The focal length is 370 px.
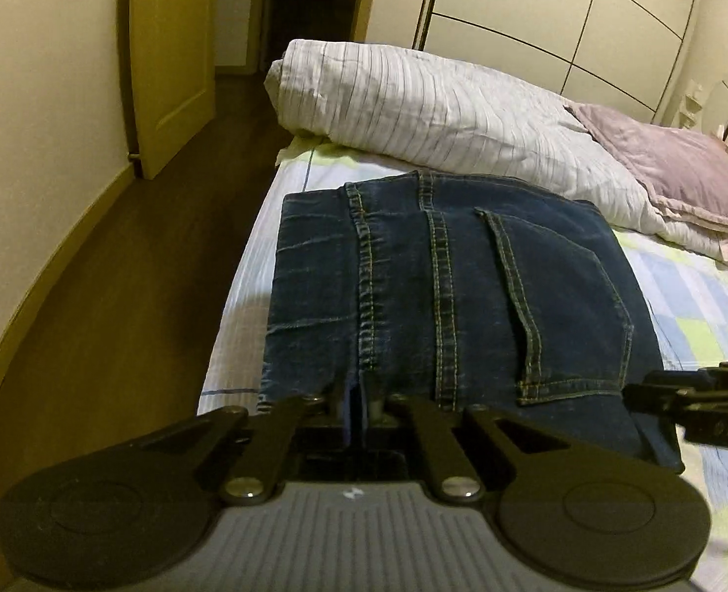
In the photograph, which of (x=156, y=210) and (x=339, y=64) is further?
(x=156, y=210)

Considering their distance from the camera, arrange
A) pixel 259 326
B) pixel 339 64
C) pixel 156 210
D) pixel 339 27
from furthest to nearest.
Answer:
1. pixel 339 27
2. pixel 156 210
3. pixel 339 64
4. pixel 259 326

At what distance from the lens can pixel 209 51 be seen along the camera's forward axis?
4.322 feet

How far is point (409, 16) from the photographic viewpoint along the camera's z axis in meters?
1.398

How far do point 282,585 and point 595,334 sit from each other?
223 millimetres

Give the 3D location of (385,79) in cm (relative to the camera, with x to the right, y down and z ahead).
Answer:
(3.1, -29.9, 44.7)

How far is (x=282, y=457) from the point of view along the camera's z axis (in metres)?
0.071

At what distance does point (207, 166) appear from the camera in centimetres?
129.5

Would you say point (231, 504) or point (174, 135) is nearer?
point (231, 504)

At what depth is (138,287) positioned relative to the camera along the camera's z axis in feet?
2.859

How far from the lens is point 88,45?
658mm

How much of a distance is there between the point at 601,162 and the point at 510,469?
77.1 cm

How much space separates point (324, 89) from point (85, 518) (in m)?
0.502

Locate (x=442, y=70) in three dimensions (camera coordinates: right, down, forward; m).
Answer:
(0.142, -0.405, 0.565)

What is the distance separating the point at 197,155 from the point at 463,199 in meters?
1.437

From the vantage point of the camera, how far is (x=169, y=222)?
105.6cm

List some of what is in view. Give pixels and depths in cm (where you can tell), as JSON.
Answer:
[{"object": "striped duvet", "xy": [434, 106], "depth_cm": 46.8}, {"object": "mauve pillow", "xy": [680, 170]}]

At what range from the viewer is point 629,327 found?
0.222 meters
